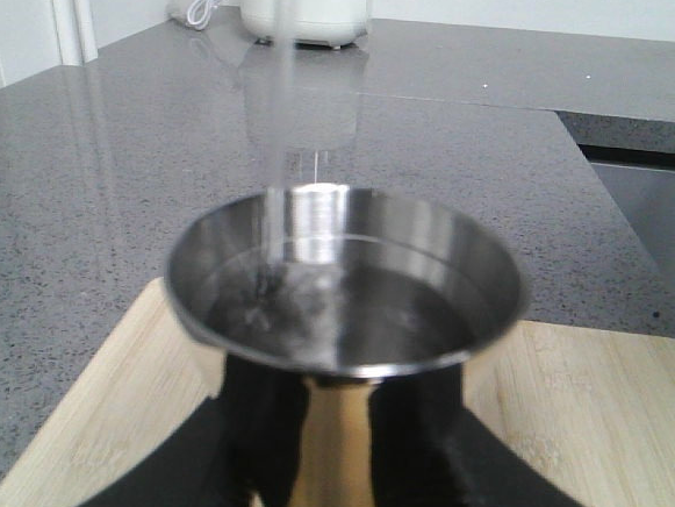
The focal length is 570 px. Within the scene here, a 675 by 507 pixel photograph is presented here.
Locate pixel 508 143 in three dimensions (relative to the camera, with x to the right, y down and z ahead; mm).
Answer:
(174, -112, 583)

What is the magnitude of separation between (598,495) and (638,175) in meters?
0.604

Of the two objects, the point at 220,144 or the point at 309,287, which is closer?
the point at 309,287

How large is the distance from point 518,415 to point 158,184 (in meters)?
0.320

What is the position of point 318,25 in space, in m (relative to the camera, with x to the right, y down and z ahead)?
(-0.028, -0.347, 0.859)

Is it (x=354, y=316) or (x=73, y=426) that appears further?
(x=73, y=426)

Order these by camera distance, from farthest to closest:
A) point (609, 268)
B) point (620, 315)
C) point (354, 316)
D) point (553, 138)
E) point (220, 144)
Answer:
point (553, 138) → point (220, 144) → point (609, 268) → point (620, 315) → point (354, 316)

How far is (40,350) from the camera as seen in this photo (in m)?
0.280

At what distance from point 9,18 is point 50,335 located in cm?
50.1

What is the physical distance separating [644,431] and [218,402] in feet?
0.704

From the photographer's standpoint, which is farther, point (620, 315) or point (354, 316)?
point (620, 315)

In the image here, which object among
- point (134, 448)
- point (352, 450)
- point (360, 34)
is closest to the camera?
point (352, 450)

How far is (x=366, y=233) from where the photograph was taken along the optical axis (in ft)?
0.306

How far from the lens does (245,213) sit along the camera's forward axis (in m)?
0.090

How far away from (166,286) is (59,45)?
0.771 meters

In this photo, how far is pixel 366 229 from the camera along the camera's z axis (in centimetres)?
9.3

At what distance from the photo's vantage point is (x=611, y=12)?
1137 millimetres

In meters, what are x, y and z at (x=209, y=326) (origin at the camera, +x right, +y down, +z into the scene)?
(-0.019, 0.011, 0.087)

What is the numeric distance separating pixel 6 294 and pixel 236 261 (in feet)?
0.917

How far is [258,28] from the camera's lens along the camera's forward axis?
88.4cm

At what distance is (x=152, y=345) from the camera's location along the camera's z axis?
26.4cm

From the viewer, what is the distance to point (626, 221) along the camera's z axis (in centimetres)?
44.6

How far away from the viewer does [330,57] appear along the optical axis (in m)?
0.860
